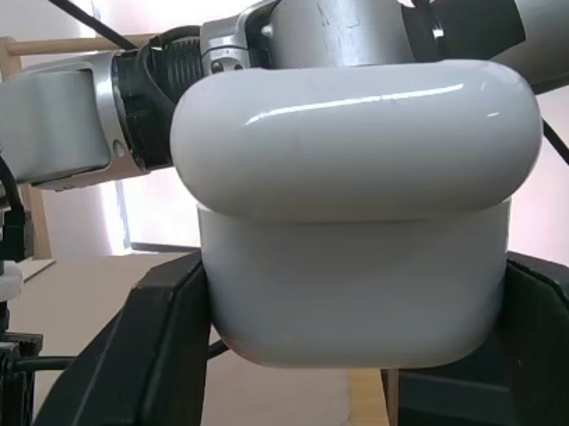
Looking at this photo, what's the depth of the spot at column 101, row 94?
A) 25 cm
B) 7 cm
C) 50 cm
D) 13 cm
A) 25 cm
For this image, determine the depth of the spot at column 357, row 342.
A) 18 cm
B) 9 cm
B) 9 cm
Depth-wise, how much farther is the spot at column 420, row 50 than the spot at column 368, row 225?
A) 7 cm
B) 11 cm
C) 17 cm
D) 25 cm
C) 17 cm
